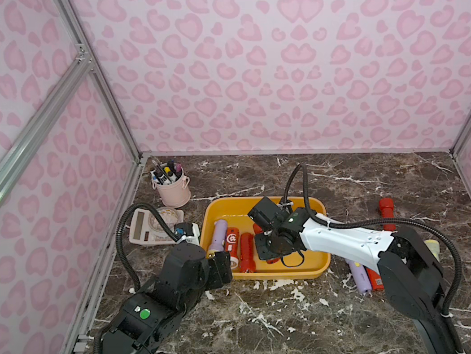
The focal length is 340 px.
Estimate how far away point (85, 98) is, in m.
0.981
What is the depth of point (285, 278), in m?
0.921
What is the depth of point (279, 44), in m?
0.958
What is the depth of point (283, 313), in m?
0.866
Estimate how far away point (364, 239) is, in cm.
58.1
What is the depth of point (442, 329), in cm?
58.3
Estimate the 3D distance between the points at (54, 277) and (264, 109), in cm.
76.3
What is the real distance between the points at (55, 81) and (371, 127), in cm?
95.9
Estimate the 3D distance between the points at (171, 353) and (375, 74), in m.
0.953
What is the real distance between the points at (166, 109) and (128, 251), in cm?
47.0
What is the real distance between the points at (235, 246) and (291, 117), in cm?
48.0
